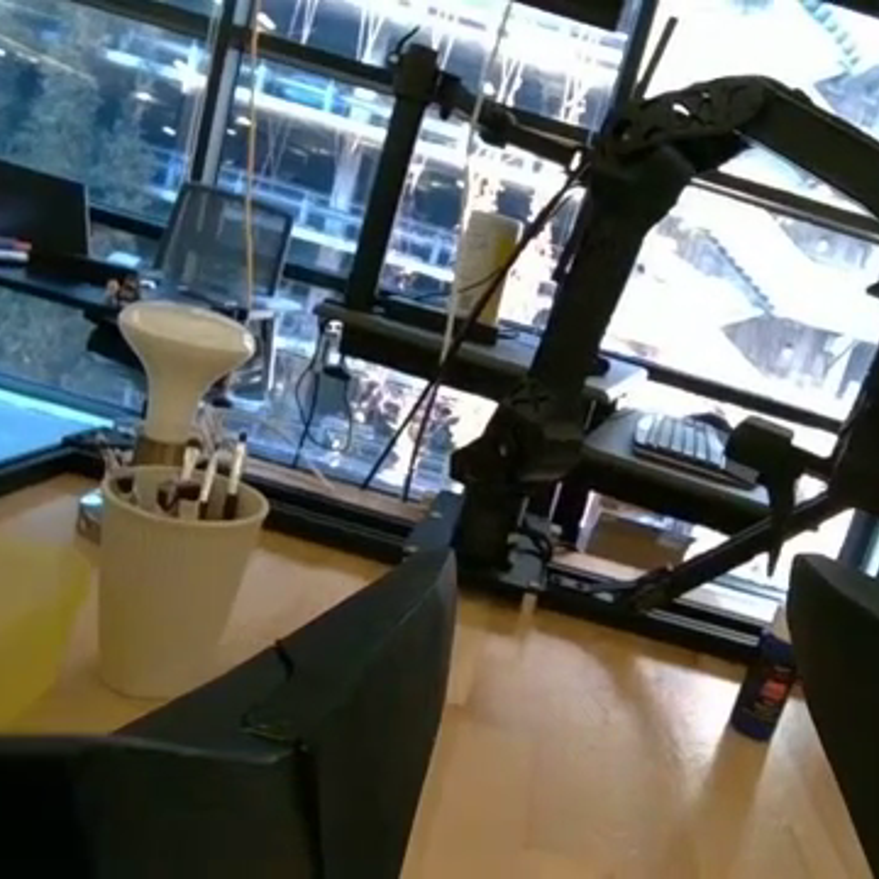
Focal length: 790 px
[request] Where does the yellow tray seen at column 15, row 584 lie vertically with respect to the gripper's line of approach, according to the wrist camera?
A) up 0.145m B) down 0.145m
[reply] B
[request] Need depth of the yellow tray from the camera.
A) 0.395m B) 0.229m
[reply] A
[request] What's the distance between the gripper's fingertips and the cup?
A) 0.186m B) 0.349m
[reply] B
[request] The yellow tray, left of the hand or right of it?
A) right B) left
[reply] B
